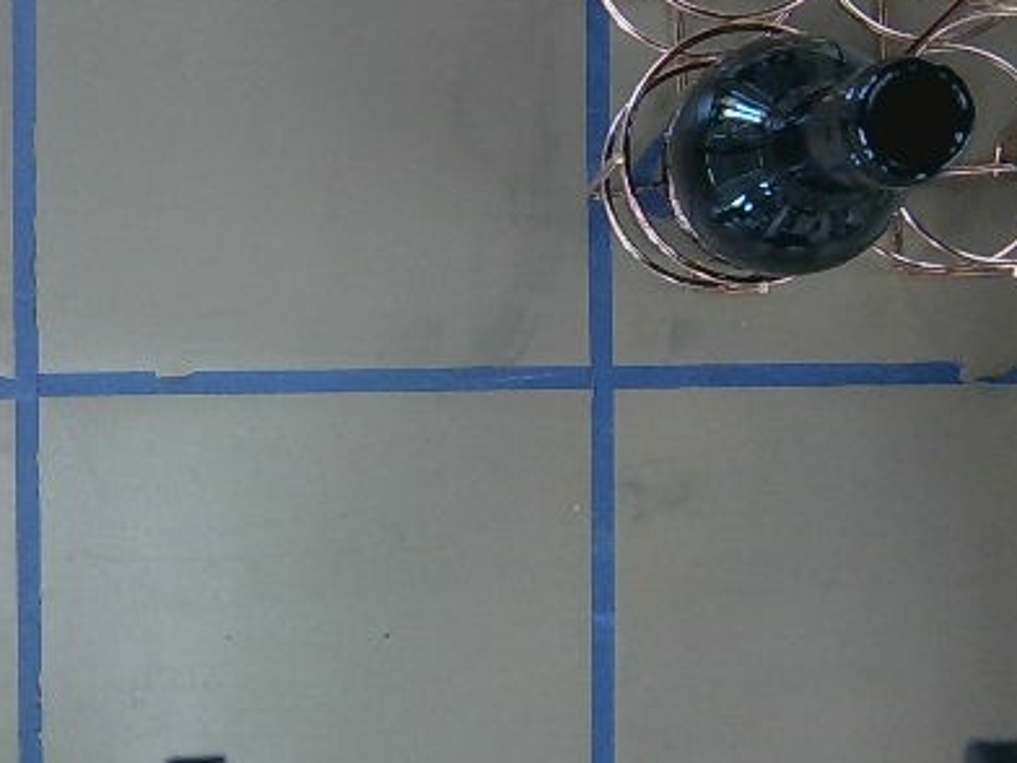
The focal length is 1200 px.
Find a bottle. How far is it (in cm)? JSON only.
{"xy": [800, 141], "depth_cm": 31.0}
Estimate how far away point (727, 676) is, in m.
0.517
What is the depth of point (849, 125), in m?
0.260
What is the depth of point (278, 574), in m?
0.513
